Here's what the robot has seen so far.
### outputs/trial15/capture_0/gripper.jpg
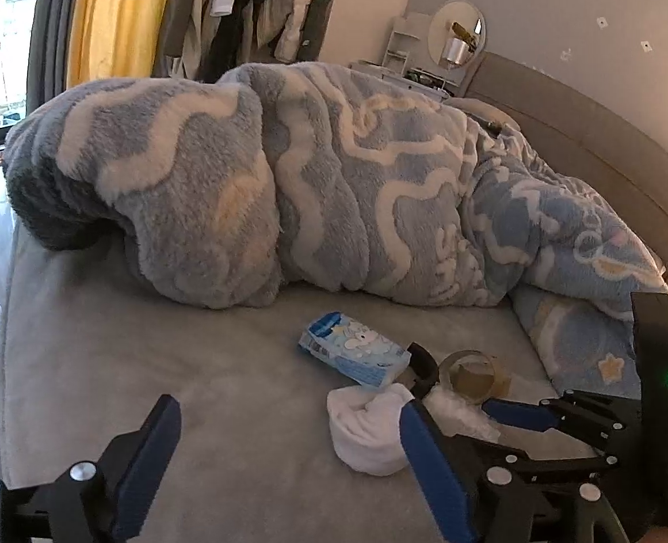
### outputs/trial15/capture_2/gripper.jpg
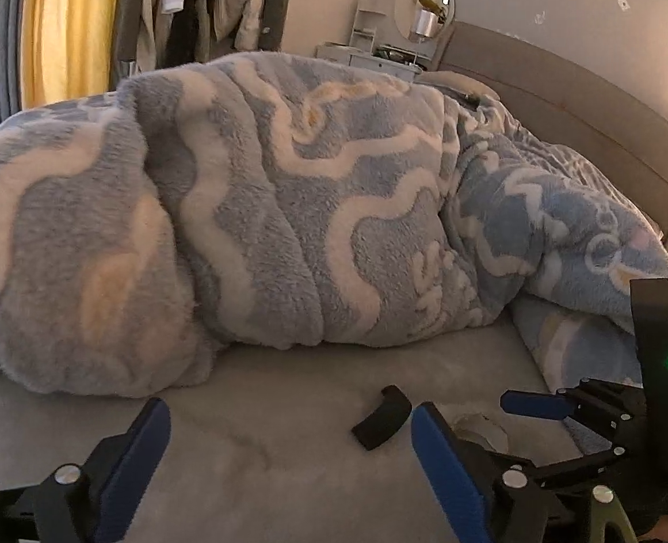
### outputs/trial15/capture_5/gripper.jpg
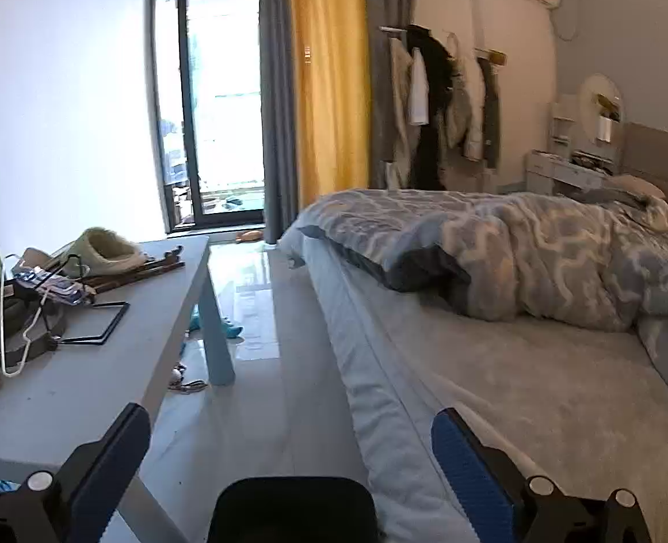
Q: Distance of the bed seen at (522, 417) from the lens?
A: Its depth is about 32.8 cm.
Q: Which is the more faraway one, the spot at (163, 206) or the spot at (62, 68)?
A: I think the spot at (163, 206).
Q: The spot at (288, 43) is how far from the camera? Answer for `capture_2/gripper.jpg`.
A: 190.3 cm, roughly.
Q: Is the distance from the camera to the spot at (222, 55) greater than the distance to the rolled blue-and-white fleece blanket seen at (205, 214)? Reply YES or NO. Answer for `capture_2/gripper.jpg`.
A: YES
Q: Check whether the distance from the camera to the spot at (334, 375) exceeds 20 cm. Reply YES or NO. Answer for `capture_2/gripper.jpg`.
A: YES
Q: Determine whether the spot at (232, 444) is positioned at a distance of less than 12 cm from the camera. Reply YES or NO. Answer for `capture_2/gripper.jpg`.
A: NO
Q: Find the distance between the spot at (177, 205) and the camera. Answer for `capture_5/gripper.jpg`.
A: About 229.3 cm from the camera.
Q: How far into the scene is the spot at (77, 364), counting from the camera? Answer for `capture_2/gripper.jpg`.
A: The spot at (77, 364) sits about 11.9 cm away.
